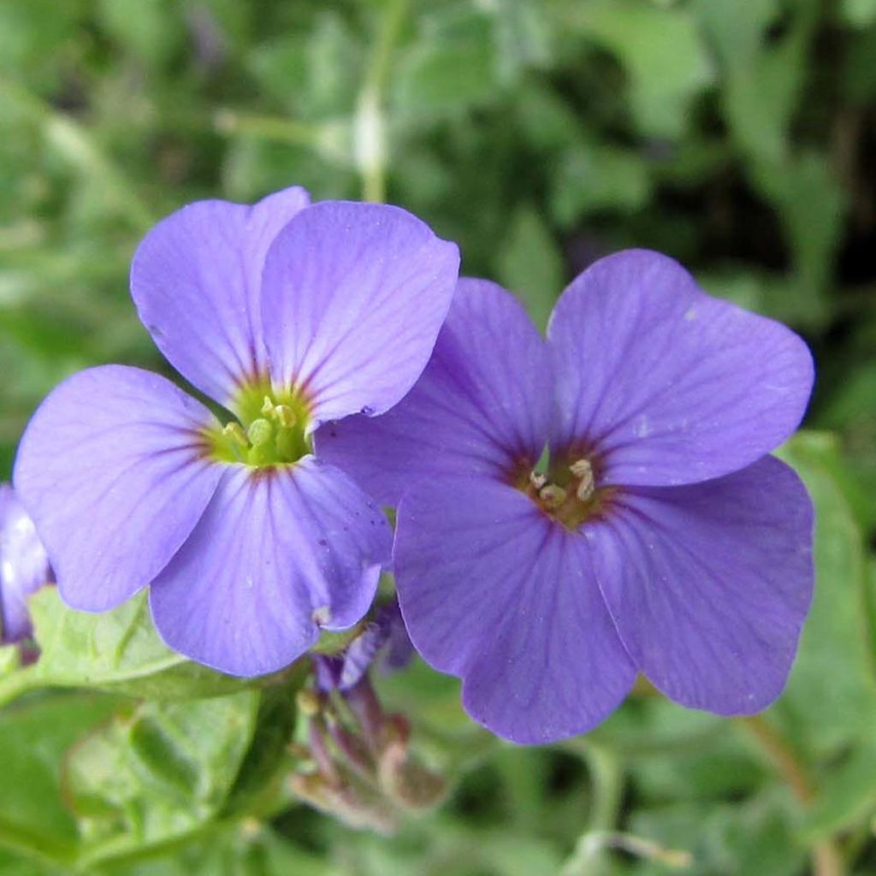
Guess the length of the purple flower pair seen at column 450, row 459. In cm, please. 2.9 centimeters
Camera-to-flower center seen at column 263, row 429 range? In cm, please. 7.5 centimeters
Does a 4 centimeters opening suffice to grasp the purple flower seen at column 604, row 500 across its width? Yes
If I'm looking through this camera, how far away is the green leaf seen at column 157, row 773? In cm, please. 8.1 centimeters
Any idea how wide the purple petal seen at column 669, row 373 is? In cm, please. 1.0 centimeters
